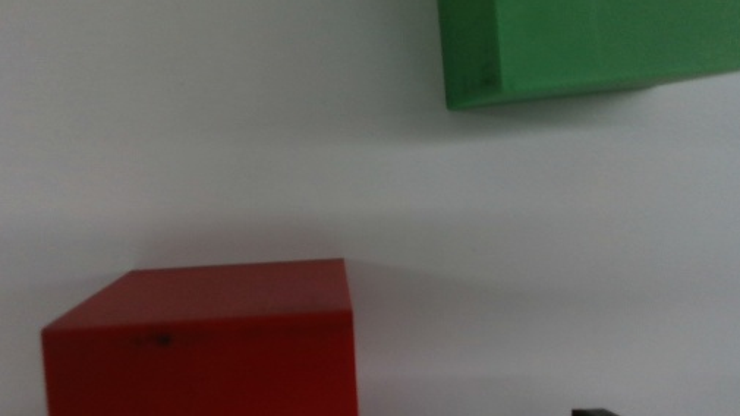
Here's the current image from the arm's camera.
Between pixel (463, 169) and pixel (170, 391), which is further from where the shot was taken?

Farther: pixel (463, 169)

What is the distance between the camera and the red cube located at (205, 366)?

Approximately 4.3 inches.

Calculate the distance from pixel (463, 169) to the red cube located at (205, 366).

About 3.2 inches, straight-line.

What's the z-distance of pixel (172, 324) from the camera?

I'd estimate 4.3 inches.

i need the depth for pixel (115, 233)

The camera is 6.5 inches from pixel (115, 233).

What depth would a depth sensor at the camera report for pixel (59, 216)?

It's roughly 6.5 inches from the lens.

Camera distance of pixel (90, 173)?

Looks like 6.4 inches.

